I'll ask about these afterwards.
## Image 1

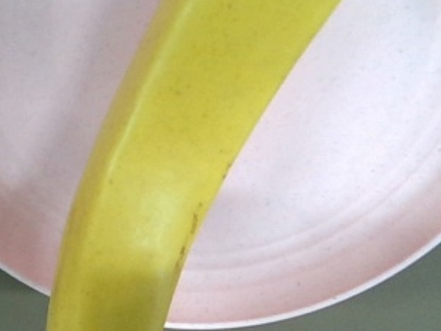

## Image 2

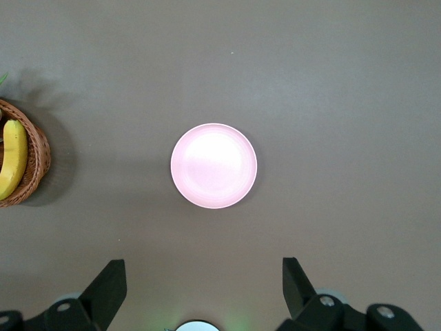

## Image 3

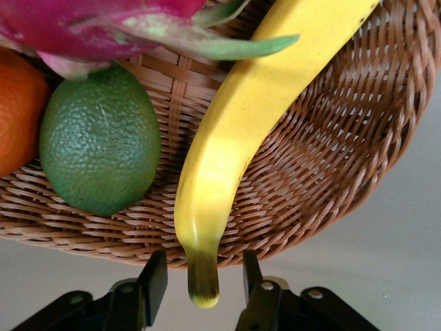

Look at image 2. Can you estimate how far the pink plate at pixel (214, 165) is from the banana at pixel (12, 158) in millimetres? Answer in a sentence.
I'd say 451 mm.

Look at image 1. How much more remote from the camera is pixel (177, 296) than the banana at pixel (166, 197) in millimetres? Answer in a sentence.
Pixel (177, 296) is farther by 87 mm.

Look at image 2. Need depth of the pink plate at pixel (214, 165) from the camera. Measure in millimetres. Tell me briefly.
Somewhere near 624 mm.

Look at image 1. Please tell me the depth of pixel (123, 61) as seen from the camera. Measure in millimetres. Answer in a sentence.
The camera is 185 mm from pixel (123, 61).

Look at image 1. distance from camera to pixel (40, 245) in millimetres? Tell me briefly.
Maybe 206 mm.

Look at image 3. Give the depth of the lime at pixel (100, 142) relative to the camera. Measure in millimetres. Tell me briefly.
Approximately 126 mm.

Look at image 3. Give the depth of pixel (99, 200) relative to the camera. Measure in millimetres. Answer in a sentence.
The camera is 141 mm from pixel (99, 200).

